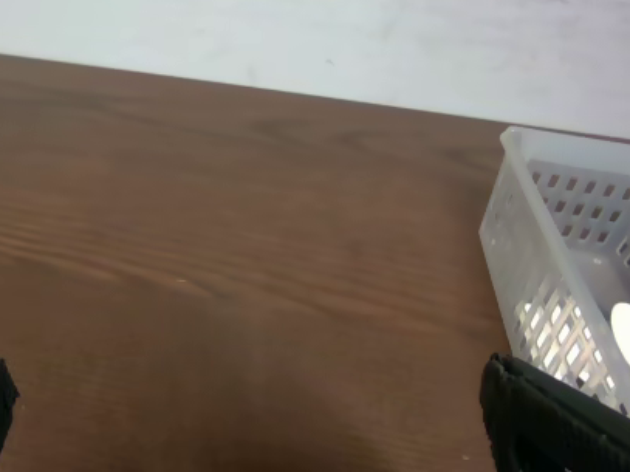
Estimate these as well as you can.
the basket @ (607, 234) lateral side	right
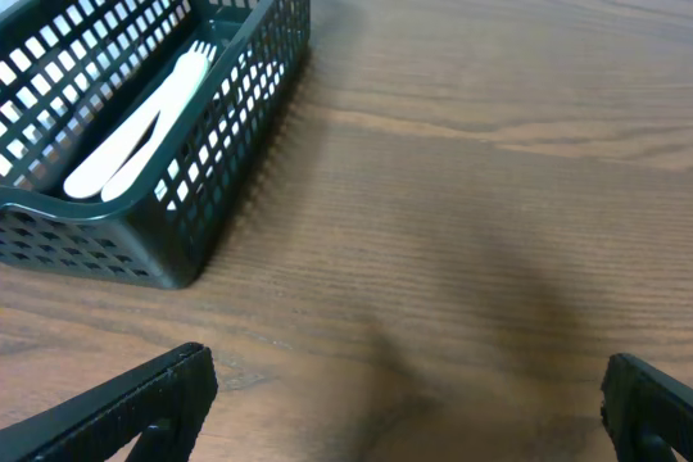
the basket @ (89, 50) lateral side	left
